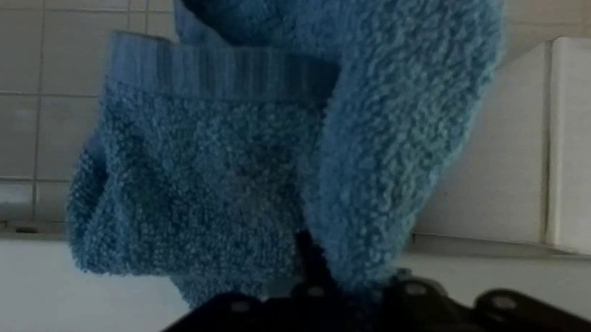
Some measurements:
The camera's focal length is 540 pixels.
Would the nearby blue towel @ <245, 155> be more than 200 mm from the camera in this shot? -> No.
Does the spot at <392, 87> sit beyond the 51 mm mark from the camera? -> Yes.
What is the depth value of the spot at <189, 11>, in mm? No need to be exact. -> Approx. 175 mm.
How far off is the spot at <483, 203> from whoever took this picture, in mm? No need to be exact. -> Approx. 476 mm.
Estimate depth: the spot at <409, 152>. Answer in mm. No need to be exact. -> Approx. 125 mm.
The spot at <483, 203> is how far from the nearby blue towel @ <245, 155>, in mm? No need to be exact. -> Approx. 370 mm.
